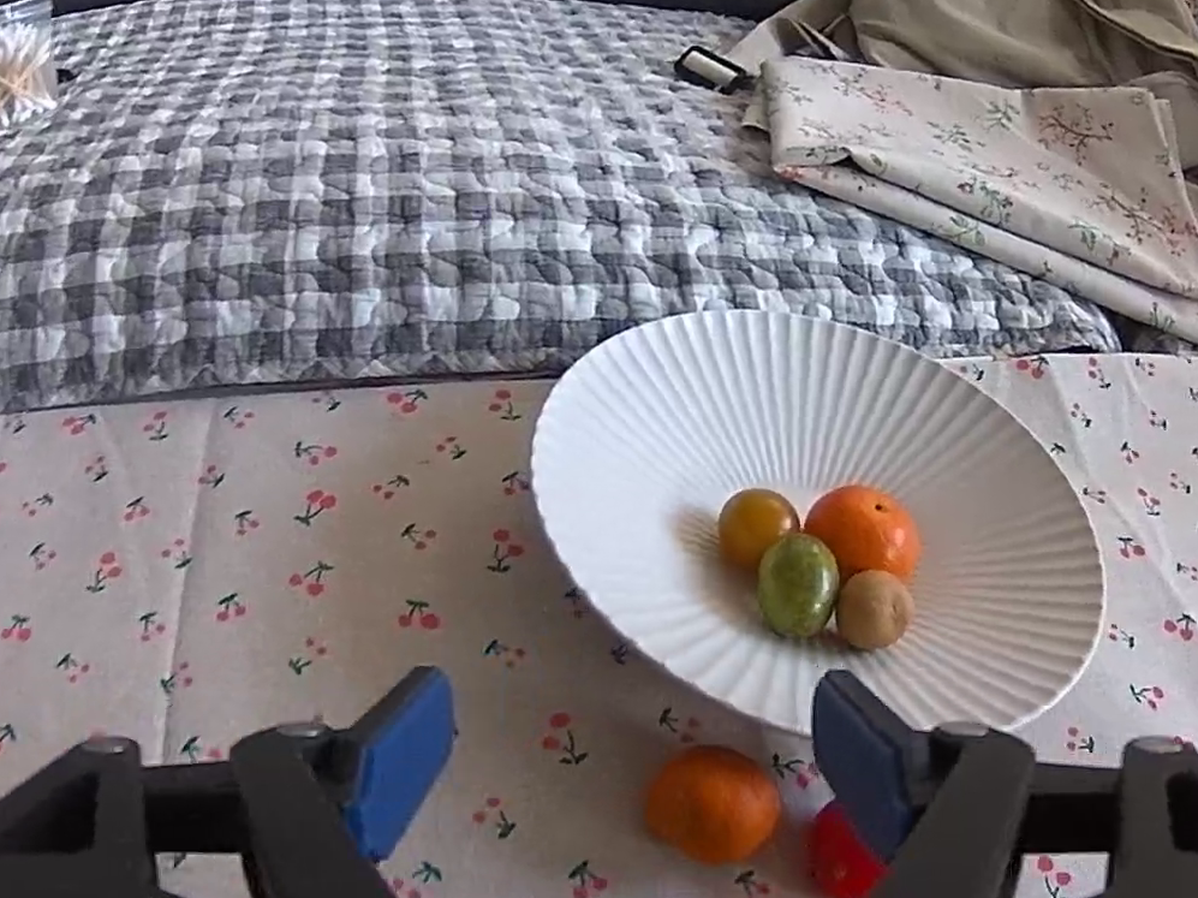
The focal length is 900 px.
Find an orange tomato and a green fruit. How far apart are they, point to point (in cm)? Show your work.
Orange tomato: pixel (869, 527), depth ≈ 30.6 cm
Green fruit: pixel (796, 570), depth ≈ 28.9 cm
Offset in the image plane ≈ 3.2 cm
Depth offset = 30.6 - 28.9 = 1.7 cm
Distance = sqrt(offset in the image plane^2 + depth offset^2) = sqrt(3.2^2 + 1.7^2) = 3.6 cm
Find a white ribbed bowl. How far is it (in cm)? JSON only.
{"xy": [681, 412], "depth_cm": 35.8}
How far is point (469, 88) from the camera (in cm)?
50.6
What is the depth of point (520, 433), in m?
0.37
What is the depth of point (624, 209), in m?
0.42
